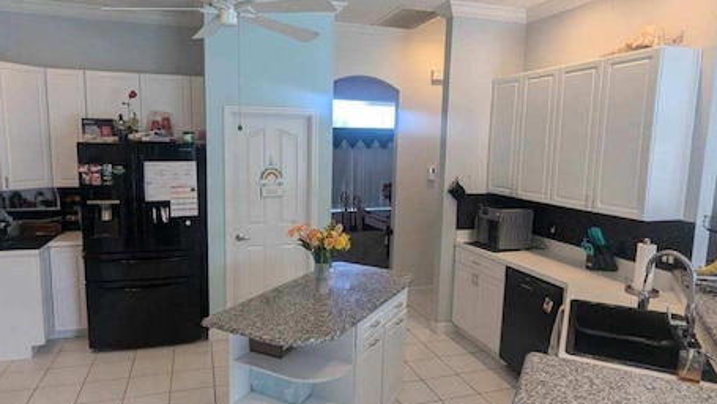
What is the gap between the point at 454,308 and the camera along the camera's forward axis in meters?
4.31

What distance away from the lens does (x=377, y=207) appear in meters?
8.10

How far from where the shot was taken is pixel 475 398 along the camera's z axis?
332 cm

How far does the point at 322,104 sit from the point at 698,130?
2.70 metres

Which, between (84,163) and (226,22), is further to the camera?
(84,163)

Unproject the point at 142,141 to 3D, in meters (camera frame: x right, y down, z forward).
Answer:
(-1.73, -0.48, 3.71)

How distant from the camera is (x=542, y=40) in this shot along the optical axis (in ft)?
13.4

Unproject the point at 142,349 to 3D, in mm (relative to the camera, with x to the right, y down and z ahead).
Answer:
(-1836, 1252, 3924)

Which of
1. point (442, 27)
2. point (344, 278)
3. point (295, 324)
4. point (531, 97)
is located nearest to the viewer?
point (295, 324)

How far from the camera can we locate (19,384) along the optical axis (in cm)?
328

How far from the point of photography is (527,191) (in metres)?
3.86

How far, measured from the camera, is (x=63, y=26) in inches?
165

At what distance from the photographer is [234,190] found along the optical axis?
4.04 m

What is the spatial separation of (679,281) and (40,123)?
4.83 m

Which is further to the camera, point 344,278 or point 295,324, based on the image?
point 344,278

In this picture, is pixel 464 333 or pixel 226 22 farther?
pixel 464 333

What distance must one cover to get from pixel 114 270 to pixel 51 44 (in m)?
2.16

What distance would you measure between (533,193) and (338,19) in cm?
253

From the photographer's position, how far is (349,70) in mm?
5011

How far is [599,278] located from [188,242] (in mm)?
3133

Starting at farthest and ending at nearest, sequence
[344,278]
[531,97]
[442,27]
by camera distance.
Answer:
[442,27]
[531,97]
[344,278]

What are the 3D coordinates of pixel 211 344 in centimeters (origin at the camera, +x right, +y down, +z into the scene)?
(-128, 124, 405)

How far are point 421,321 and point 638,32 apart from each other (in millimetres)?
3020
